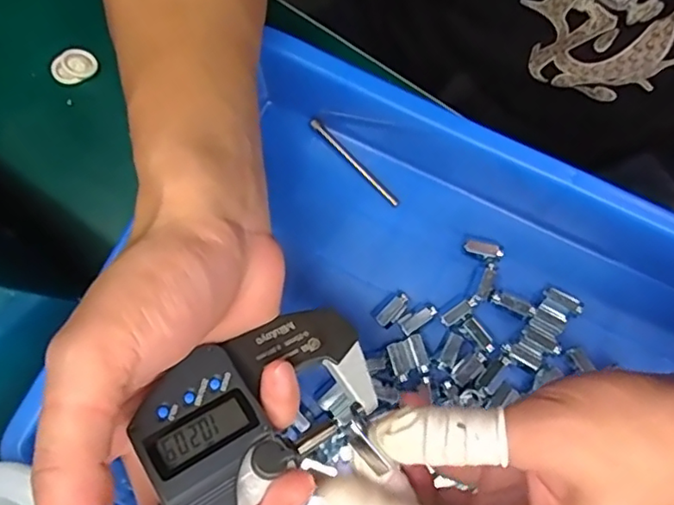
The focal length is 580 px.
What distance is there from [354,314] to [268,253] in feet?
0.42

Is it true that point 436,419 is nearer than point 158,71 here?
Yes

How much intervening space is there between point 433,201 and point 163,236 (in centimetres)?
19.7

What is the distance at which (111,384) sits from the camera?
0.517 feet

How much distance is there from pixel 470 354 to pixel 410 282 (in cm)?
5.2

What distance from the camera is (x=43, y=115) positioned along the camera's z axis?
0.36 m

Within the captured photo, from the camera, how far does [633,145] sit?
491 millimetres

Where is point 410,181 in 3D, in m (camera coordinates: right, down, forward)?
(0.044, -0.042, 0.344)

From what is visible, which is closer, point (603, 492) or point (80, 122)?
point (603, 492)

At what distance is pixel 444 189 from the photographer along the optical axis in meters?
0.34

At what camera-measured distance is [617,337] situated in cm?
33.0

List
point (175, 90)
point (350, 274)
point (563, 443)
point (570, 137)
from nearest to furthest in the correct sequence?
point (563, 443) < point (175, 90) < point (350, 274) < point (570, 137)

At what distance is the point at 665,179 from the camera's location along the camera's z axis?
50.2 cm

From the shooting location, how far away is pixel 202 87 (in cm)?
22.2

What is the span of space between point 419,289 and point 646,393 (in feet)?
0.50

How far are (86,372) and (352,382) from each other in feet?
0.34

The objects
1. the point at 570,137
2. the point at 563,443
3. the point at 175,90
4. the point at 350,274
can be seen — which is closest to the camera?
the point at 563,443

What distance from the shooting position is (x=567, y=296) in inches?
12.94

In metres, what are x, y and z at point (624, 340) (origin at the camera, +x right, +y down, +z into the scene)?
(0.163, 0.050, 0.330)

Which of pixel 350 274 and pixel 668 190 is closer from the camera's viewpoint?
pixel 350 274

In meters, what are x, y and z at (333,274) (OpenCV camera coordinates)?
(-0.002, 0.013, 0.336)

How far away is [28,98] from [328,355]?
0.880 feet

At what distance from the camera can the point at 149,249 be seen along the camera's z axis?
0.583ft
